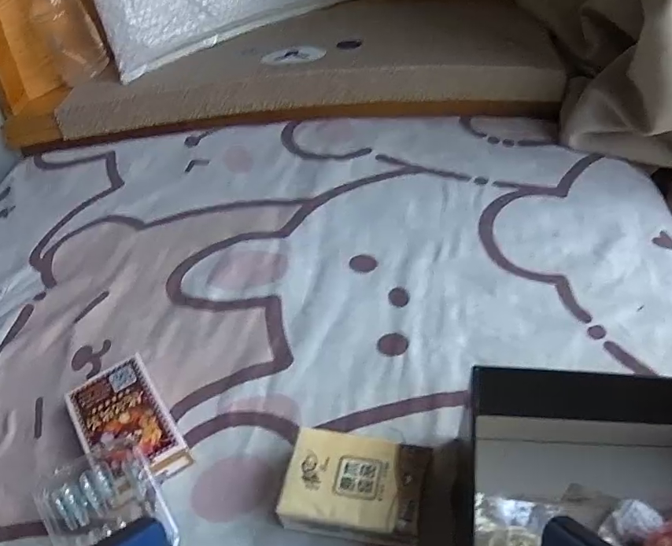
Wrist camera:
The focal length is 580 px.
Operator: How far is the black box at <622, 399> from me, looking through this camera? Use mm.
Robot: The black box at <622, 399> sits about 281 mm away.
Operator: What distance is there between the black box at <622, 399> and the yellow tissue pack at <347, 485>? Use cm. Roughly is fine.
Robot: ~15 cm
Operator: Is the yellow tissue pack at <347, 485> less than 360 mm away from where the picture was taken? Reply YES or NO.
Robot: YES
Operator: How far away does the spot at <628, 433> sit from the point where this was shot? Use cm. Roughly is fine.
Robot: It's roughly 30 cm from the lens.
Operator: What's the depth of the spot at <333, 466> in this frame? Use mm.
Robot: 286 mm or so.
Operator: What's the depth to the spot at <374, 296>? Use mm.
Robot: The depth is 406 mm.
